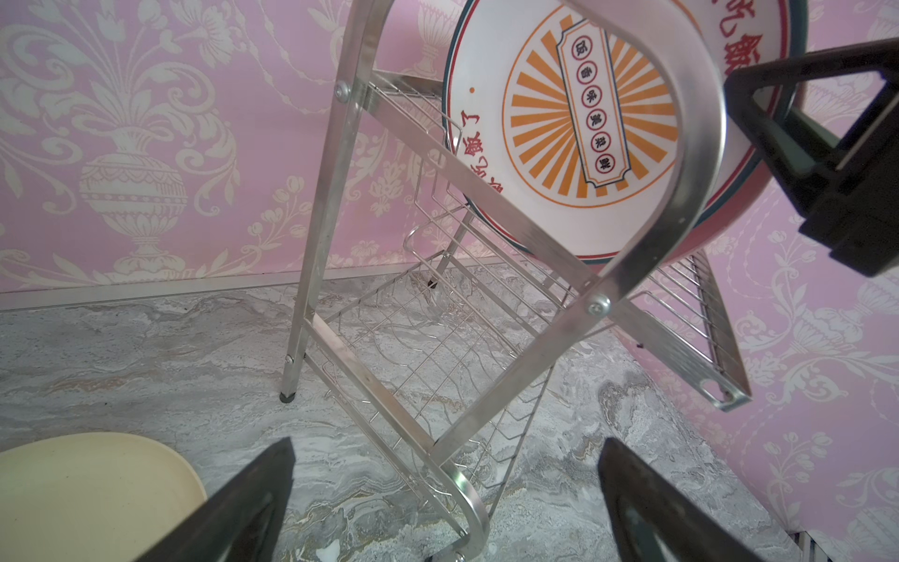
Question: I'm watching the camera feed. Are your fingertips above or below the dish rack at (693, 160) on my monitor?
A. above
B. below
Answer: B

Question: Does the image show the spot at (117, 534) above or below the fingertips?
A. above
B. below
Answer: B

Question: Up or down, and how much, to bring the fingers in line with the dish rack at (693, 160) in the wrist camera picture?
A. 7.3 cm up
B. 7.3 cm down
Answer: A

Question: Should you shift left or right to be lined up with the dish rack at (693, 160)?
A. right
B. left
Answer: A

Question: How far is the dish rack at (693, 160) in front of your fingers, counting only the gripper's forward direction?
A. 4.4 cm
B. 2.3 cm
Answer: A

